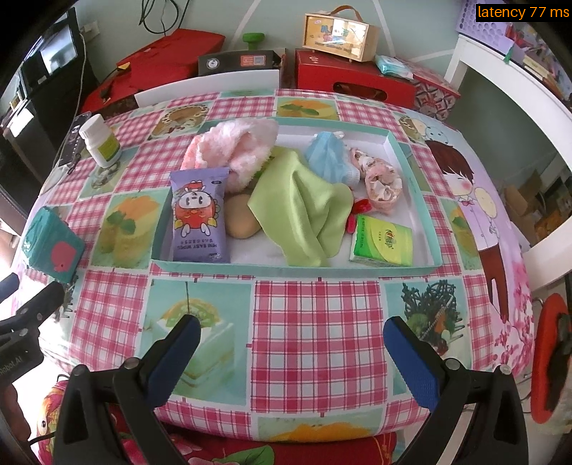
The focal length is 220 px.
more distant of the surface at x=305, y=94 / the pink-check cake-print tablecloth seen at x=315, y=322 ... the surface at x=305, y=94
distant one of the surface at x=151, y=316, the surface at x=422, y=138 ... the surface at x=422, y=138
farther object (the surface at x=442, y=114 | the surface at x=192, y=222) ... the surface at x=442, y=114
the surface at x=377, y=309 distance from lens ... 0.197 m
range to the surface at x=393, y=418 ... 0.147 m
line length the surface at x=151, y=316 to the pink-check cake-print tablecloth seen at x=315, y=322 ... 0.166 m
